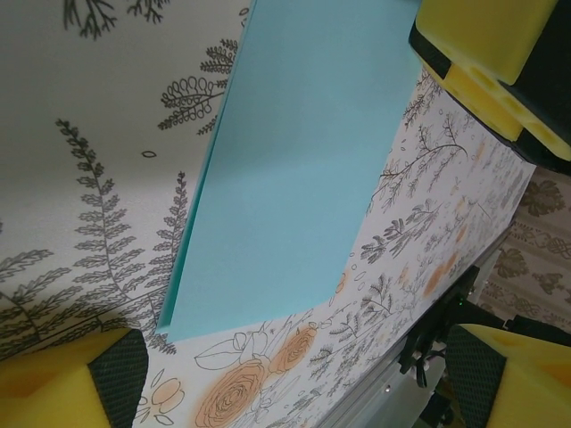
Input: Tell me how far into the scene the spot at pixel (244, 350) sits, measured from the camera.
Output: about 5.6 inches
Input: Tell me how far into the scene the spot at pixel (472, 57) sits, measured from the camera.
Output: about 3.6 inches
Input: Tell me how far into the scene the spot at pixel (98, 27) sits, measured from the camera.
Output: about 2.4 inches
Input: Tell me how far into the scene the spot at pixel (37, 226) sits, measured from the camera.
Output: about 2.7 inches
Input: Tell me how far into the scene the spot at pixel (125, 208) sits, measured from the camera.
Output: about 3.1 inches
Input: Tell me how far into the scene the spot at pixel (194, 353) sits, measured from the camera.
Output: about 4.7 inches
